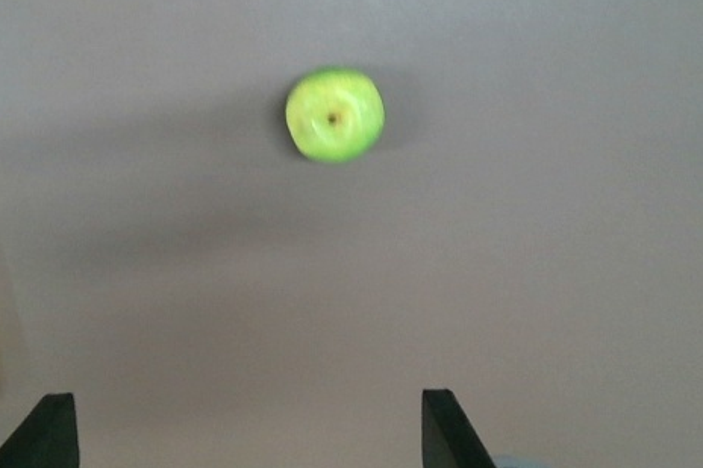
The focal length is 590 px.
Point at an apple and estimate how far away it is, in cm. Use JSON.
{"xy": [334, 109], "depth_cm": 46.9}
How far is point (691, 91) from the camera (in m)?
0.508
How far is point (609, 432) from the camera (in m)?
0.601
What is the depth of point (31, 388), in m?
0.626
